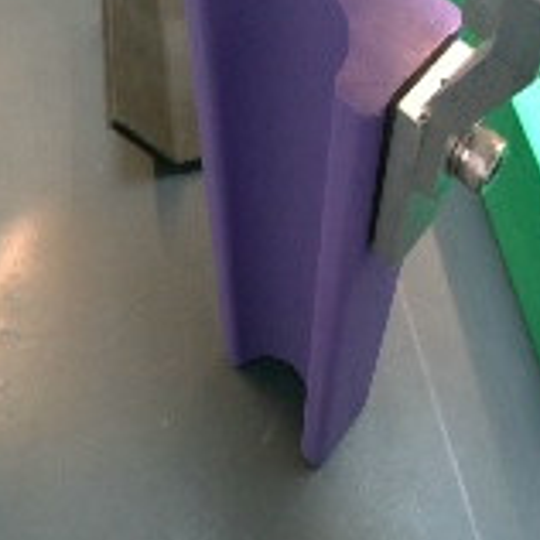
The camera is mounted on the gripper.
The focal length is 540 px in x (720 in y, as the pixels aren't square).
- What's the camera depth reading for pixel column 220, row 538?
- approx. 0.214m
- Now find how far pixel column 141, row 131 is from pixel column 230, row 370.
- approx. 0.101m
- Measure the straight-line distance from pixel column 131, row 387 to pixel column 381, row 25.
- approx. 0.169m
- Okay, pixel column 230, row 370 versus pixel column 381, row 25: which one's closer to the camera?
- pixel column 381, row 25
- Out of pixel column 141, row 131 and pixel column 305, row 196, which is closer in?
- pixel column 305, row 196
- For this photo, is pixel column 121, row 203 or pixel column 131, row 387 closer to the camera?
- pixel column 131, row 387
